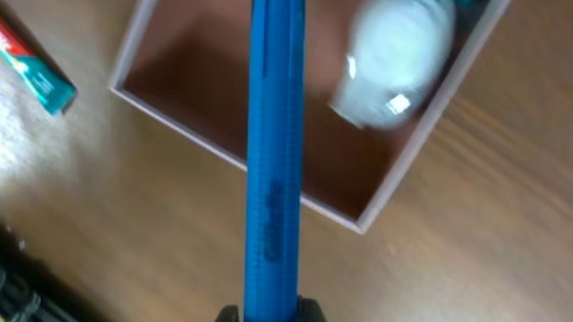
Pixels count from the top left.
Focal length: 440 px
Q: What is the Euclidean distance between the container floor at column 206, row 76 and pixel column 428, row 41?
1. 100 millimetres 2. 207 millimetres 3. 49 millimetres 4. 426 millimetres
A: 2
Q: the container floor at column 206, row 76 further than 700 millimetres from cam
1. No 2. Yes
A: 1
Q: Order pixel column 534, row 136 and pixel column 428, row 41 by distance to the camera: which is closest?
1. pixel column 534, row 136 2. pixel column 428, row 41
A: 2
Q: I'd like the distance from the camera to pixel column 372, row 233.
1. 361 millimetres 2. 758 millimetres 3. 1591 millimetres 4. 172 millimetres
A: 1
